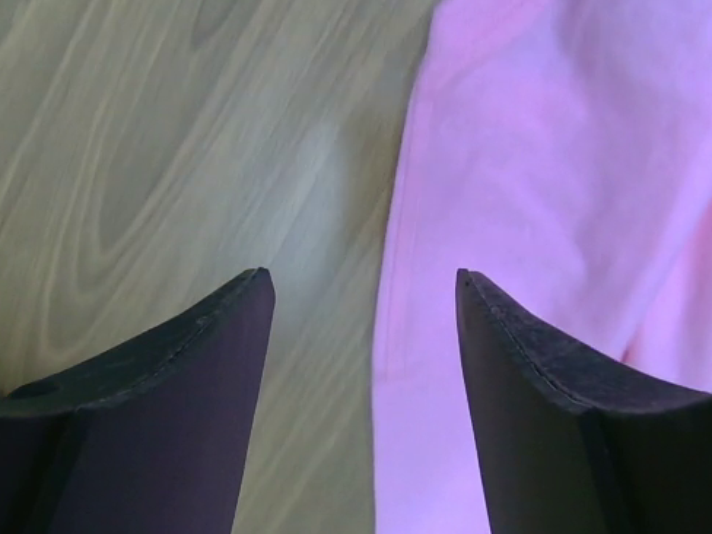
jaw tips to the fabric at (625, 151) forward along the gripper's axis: 8 cm.
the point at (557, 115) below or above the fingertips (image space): Above.
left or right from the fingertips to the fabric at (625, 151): Right.
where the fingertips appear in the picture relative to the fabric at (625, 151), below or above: Below.
